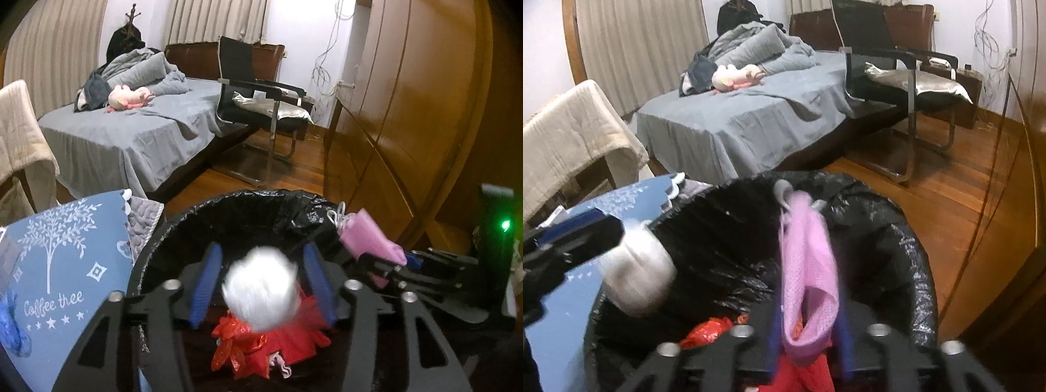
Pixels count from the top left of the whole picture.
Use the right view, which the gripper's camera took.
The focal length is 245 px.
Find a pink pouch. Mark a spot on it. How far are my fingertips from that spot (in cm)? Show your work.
Where the fingertips would meet: at (811, 288), depth ≈ 12.9 cm
Pink pouch: at (807, 269), depth ≈ 10.0 cm
Forward = object depth - fingertip depth = 10.0 - 12.9 = -2.9 cm
Right of the fingertips ≈ -0.2 cm
Down from the fingertips ≈ -1.7 cm
Distance = √(forward² + right² + down²) = √((-2.9)² + (-0.2)² + (-1.7)²) = 3.4 cm
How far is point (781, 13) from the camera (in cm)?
230.3
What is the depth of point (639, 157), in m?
0.655
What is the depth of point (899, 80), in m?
0.873
